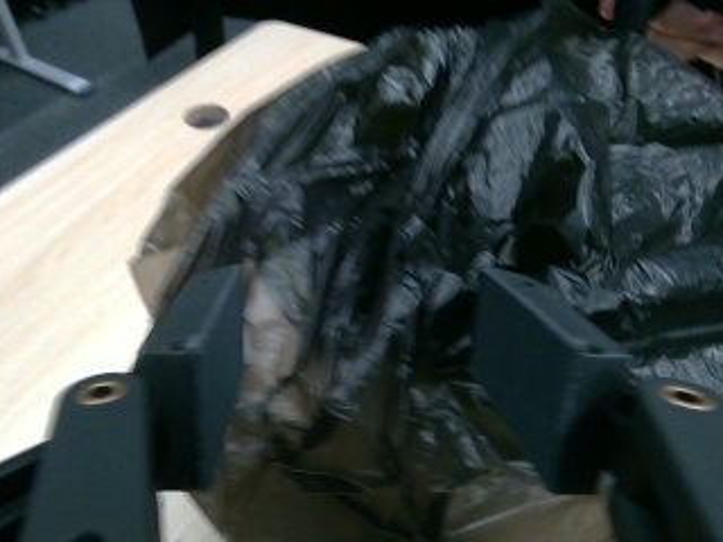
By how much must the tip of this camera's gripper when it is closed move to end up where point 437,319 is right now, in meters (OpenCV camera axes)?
(0.023, 0.007, 0.031)

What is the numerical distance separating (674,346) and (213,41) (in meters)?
1.871

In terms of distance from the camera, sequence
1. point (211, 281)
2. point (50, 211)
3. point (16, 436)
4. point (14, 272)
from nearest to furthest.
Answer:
point (211, 281) < point (16, 436) < point (14, 272) < point (50, 211)

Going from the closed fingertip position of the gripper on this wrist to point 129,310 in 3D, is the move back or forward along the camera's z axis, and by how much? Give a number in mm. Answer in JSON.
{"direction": "forward", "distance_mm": 245}

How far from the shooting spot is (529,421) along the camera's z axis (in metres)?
0.084

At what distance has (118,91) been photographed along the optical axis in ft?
5.681

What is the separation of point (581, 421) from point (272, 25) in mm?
732

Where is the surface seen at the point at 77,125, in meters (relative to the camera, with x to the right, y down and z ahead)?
(-0.966, -0.498, 1.583)

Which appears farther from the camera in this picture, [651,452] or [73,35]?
[73,35]

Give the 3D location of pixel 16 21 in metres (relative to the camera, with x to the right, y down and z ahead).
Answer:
(-1.507, -1.096, 2.001)

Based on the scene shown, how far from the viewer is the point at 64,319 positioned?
1.141 ft

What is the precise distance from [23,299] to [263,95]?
1.127 feet

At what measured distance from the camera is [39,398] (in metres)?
0.307

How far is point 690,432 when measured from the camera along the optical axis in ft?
0.200

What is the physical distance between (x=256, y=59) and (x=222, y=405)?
62.6 centimetres

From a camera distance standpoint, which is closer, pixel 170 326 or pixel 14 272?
pixel 170 326

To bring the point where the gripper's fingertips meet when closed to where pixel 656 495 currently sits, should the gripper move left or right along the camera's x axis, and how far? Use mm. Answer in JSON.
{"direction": "right", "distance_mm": 35}

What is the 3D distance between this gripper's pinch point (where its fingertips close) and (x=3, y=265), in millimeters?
392

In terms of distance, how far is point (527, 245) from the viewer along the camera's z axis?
0.550 ft

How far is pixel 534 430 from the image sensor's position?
8.3 cm

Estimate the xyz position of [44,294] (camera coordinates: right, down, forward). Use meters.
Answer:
(-0.248, 0.019, 0.361)

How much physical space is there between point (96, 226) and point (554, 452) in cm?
42.9

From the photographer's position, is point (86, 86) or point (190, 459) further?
point (86, 86)

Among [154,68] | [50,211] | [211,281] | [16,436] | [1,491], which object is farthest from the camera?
[154,68]

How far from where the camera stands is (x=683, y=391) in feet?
0.225

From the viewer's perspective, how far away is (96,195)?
0.437m
